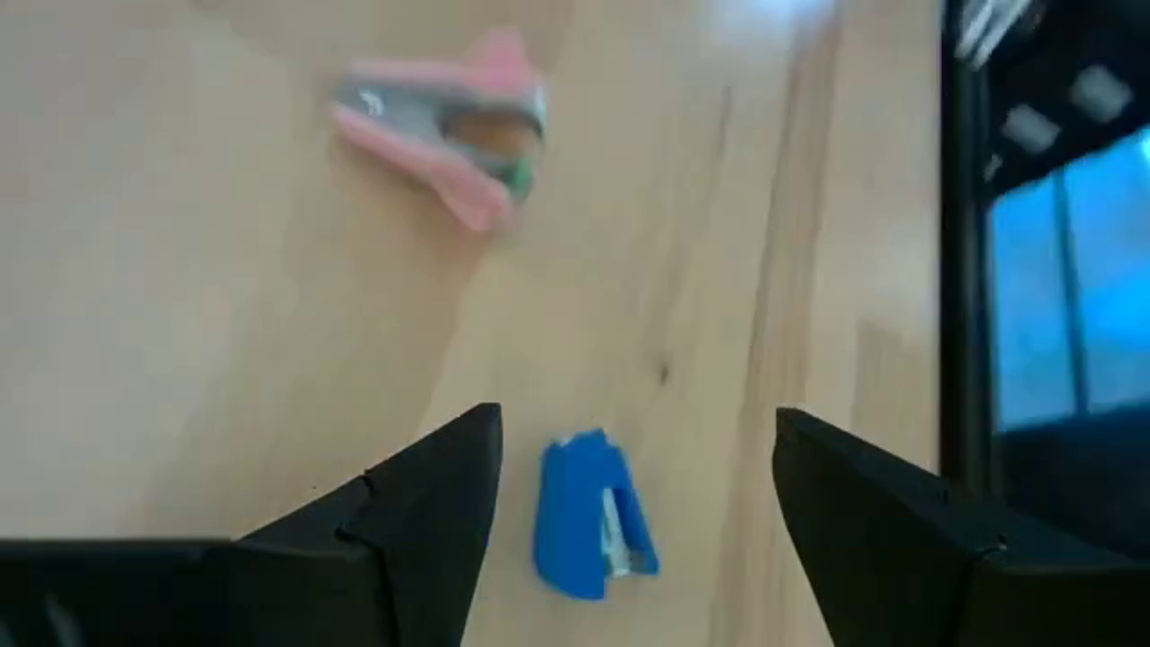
2 inches wide hole, the blue stapler @ [592, 523] pass or not
=> yep
how far away is the pink remover @ [441, 123] from the camera in this shot
Report lengths in inches.
=> about 6.5 inches
please estimate depth for the blue stapler @ [592, 523]
Report lengths in inches.
=> about 5.8 inches
what is distance between the blue stapler @ [592, 523] and the pink remover @ [441, 123]
Report lengths in inches.
=> about 4.6 inches
